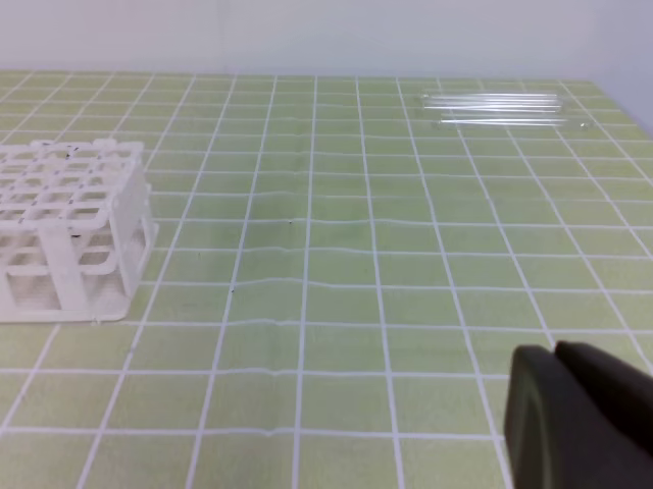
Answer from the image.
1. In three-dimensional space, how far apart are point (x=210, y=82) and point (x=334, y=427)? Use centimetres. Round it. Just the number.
53
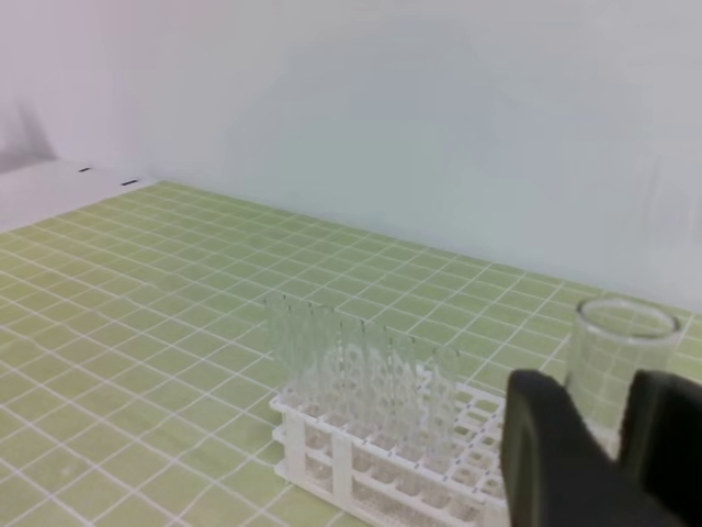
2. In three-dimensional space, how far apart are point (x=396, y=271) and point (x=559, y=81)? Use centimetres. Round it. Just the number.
29
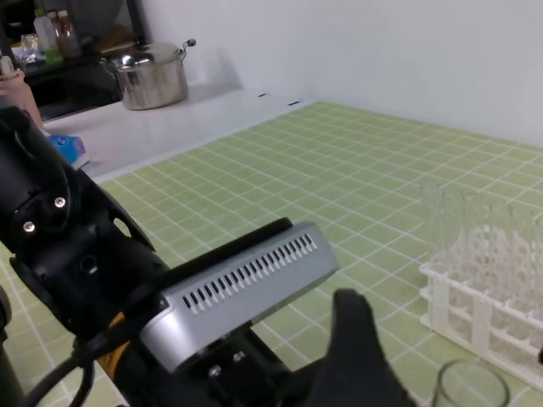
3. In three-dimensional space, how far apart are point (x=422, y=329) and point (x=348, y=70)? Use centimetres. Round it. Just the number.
77
